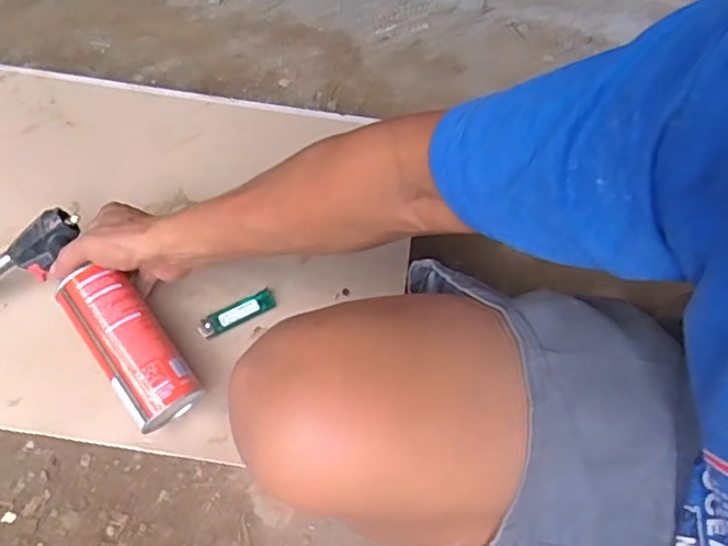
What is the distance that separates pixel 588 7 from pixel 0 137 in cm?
96.7

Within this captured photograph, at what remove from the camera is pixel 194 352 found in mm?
654

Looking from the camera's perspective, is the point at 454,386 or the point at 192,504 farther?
the point at 192,504

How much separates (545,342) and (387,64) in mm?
858

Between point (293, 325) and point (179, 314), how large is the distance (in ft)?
1.102

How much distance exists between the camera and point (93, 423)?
2.071 ft

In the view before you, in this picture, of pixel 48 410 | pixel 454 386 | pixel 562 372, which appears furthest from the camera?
pixel 48 410

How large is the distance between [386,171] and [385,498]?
0.646 ft

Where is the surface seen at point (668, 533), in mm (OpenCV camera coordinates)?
(191, 163, 410)

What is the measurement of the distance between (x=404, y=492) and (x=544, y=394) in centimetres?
9.9

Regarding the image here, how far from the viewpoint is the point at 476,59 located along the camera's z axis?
44.66 inches

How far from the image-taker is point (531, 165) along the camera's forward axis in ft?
1.052

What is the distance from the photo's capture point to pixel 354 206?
1.423ft

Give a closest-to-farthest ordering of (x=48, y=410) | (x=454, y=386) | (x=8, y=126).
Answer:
(x=454, y=386)
(x=48, y=410)
(x=8, y=126)

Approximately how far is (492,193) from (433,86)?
815 mm

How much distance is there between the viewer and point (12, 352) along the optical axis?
643 millimetres

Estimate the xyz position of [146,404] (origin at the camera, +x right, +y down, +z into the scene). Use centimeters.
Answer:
(-19.6, 11.8, 57.5)

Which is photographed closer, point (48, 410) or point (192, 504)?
point (48, 410)

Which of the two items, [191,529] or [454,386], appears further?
[191,529]

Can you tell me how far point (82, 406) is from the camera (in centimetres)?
63.4

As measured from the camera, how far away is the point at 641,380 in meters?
0.405

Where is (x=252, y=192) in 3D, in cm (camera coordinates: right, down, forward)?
(-8.5, -6.2, 48.2)

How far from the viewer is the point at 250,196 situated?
0.482 meters
